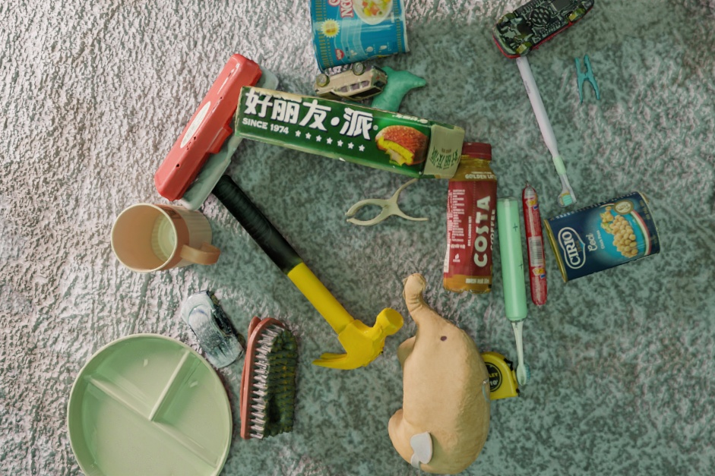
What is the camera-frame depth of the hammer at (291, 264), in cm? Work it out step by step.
Edge pixels: (214, 187), (394, 333)
Real size parallel to the image plane ≈ 28.6 cm
Size in the image = √((394 - 214)² + (333 - 187)²) = 232 px
Focal length ≈ 700 px
Depth = focal length · real size / size in the image = 700 · 28.6 / 232 = 86.3 cm
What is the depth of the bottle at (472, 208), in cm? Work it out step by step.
Edge pixels: (475, 142), (466, 291)
Real size parallel to the image plane ≈ 17.5 cm
Size in the image = √((475 - 466)² + (291 - 142)²) = 149 px
Depth = focal length · real size / size in the image = 700 · 17.5 / 149 = 82.2 cm
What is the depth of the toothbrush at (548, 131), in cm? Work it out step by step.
Edge pixels: (519, 57), (569, 205)
Real size parallel to the image plane ≈ 18.5 cm
Size in the image = √((569 - 519)² + (205 - 57)²) = 156 px
Depth = focal length · real size / size in the image = 700 · 18.5 / 156 = 83.0 cm
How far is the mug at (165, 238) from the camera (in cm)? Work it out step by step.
Edge pixels: (110, 242), (211, 229)
Real size parallel to the image plane ≈ 12.5 cm
Size in the image = √((211 - 110)² + (242 - 229)²) = 102 px
Depth = focal length · real size / size in the image = 700 · 12.5 / 102 = 85.8 cm
